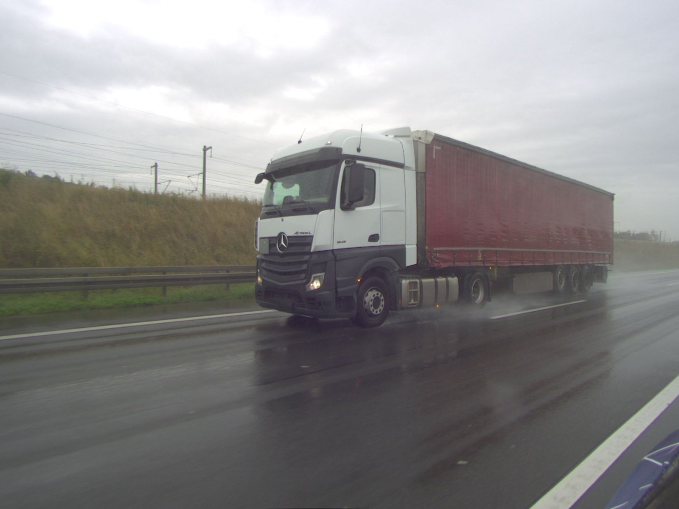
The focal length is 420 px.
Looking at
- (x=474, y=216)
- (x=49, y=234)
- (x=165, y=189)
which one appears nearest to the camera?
(x=474, y=216)

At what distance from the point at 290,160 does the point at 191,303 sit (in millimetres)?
5164

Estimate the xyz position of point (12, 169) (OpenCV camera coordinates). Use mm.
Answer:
(-12321, -3071, 15224)

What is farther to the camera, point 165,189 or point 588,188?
point 165,189

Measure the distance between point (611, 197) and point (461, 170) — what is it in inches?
443

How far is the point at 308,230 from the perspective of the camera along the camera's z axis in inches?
321

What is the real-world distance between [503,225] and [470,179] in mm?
1980

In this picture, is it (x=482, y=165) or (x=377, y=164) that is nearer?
(x=377, y=164)

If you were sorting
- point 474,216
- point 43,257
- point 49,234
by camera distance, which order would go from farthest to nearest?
point 49,234
point 43,257
point 474,216

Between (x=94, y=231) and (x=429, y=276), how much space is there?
12.5 m

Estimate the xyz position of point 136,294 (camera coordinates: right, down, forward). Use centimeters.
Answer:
(-556, 105, 1130)

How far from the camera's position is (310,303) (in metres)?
8.07

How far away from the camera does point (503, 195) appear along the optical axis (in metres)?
11.5

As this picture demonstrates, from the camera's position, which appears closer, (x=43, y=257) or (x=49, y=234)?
(x=43, y=257)

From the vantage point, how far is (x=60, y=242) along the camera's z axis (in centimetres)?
1374

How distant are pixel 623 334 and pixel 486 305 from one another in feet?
8.92

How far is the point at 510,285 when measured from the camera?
12.1 meters

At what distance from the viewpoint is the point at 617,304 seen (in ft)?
28.4

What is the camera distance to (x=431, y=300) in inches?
360

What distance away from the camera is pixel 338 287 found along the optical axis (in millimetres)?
7592

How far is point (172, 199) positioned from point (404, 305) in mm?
14498

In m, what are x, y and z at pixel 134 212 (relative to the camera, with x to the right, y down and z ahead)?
(-8.58, -1.68, 17.23)

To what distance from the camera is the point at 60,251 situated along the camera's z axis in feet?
42.7
